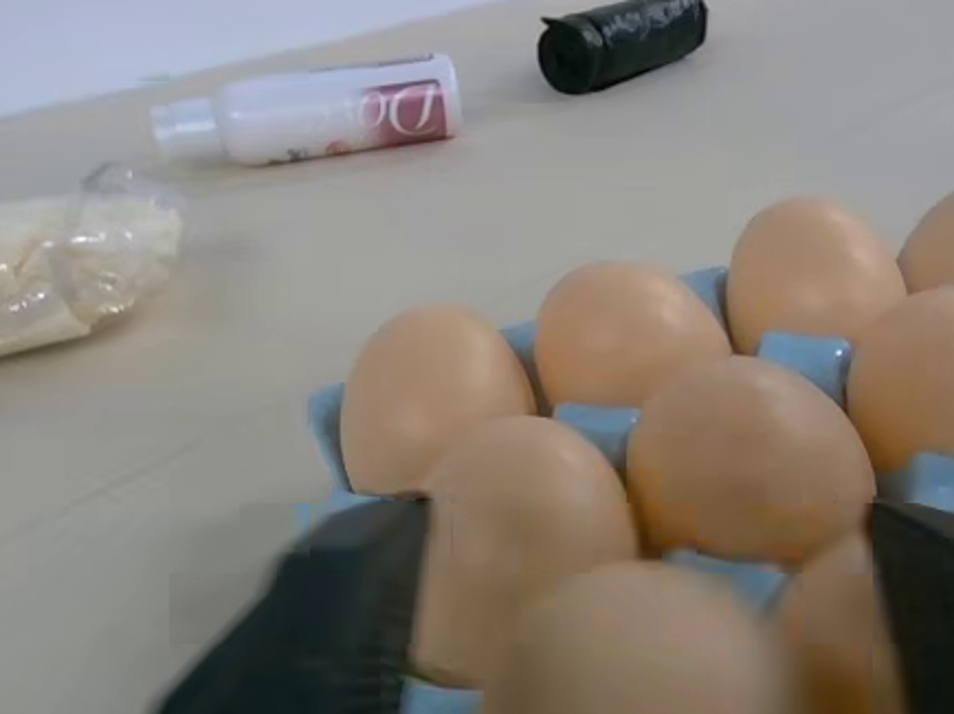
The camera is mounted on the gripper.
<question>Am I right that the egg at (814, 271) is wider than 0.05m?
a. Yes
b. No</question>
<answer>b</answer>
